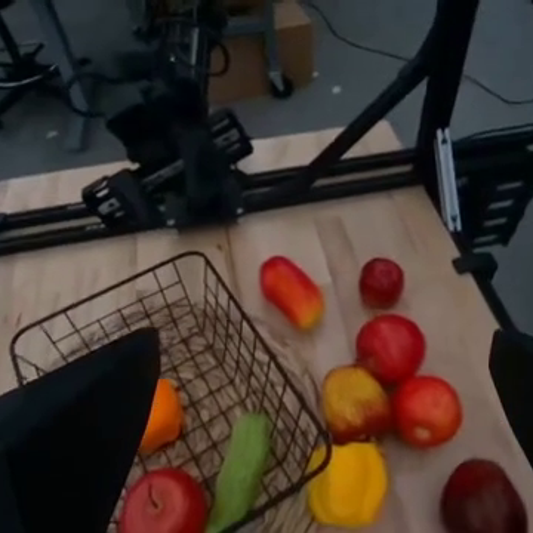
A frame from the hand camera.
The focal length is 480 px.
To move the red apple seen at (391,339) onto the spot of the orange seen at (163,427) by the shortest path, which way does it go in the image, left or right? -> left
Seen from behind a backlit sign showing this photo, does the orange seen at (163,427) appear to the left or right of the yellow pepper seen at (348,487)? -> right
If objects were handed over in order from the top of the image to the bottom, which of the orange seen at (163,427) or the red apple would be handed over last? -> the orange
